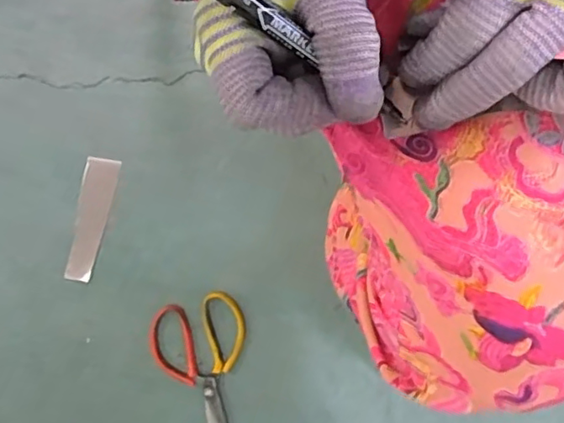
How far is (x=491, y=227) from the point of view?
8.70 inches

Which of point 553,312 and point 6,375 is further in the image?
point 6,375

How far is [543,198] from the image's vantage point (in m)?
0.22

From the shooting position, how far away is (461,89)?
0.685 feet

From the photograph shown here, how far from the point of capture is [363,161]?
0.26 m

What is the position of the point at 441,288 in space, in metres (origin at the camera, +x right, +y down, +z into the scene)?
(0.067, 0.031, 0.234)

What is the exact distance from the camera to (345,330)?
2.230 ft

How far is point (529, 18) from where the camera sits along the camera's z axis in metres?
0.19

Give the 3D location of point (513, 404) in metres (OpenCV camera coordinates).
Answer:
(0.098, 0.079, 0.238)

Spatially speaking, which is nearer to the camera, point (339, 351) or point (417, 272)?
point (417, 272)

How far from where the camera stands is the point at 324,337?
681 millimetres

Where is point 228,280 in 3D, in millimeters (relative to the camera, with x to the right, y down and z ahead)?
(-58, 77, 691)

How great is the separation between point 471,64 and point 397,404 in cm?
53.8

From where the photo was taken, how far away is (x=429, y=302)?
242 mm

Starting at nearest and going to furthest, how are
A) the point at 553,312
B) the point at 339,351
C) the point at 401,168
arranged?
1. the point at 553,312
2. the point at 401,168
3. the point at 339,351

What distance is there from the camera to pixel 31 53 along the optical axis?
0.74 metres

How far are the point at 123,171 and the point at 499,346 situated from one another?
57.7 cm

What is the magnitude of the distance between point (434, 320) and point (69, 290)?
1.842ft

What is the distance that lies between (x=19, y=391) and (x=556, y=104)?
0.66m

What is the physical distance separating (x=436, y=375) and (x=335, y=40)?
0.522 ft

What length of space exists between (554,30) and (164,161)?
0.57m

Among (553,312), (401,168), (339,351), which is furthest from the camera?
(339,351)
